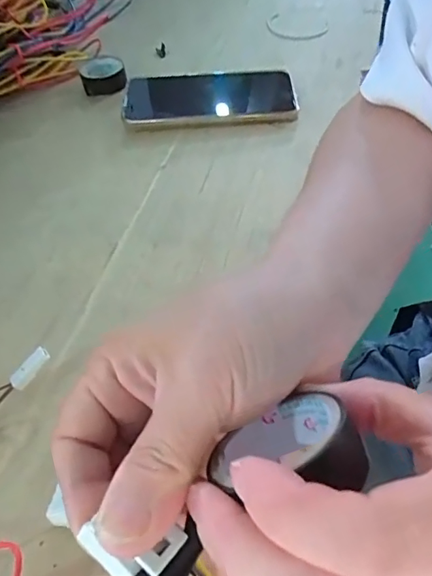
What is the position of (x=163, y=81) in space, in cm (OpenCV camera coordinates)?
(-5.1, -19.8, 47.8)

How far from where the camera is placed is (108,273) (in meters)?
0.34

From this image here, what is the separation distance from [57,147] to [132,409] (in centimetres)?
35.2

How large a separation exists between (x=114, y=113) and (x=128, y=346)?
1.250ft

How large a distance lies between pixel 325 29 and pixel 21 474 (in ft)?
1.85

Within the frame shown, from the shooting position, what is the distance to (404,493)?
0.341ft

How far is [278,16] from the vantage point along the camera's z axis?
605 millimetres

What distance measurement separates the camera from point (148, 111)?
477 mm

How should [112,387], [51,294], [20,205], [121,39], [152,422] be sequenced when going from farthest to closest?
[121,39] > [20,205] > [51,294] > [112,387] > [152,422]

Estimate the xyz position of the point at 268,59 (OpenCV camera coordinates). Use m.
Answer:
(0.058, -0.250, 0.540)

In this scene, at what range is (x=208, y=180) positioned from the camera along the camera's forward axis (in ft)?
1.32

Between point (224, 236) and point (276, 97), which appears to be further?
point (276, 97)

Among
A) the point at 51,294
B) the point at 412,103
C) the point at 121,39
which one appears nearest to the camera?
the point at 412,103

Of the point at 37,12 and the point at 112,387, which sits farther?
the point at 37,12

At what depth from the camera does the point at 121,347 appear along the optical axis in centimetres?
16.7

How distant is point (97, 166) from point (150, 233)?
0.368 feet

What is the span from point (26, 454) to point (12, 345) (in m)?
0.08

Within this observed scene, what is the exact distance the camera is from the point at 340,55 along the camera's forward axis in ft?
1.69

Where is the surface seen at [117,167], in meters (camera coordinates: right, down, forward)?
(-0.087, -0.105, 0.435)

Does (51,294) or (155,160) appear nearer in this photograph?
(51,294)

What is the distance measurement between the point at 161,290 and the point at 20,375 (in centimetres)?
10.4

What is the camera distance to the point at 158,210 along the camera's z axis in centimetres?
38.6

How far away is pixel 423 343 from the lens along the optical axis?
411 millimetres
